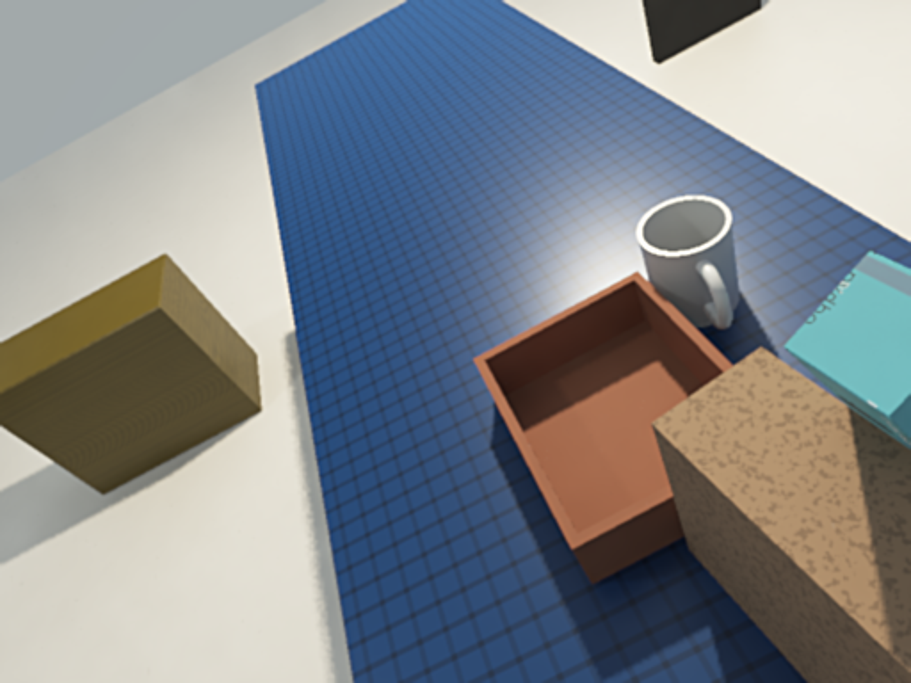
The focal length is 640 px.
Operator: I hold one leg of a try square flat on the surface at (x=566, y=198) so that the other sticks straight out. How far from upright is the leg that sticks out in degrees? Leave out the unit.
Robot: 0
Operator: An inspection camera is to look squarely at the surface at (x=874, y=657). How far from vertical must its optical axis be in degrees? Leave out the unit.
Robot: 90
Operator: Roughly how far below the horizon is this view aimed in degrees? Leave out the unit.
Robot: 41
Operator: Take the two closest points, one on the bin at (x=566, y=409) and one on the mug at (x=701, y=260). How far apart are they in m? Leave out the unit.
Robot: 0.006
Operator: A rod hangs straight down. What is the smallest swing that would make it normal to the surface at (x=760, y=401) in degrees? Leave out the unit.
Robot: 0
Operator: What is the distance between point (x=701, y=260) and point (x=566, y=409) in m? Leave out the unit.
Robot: 0.150
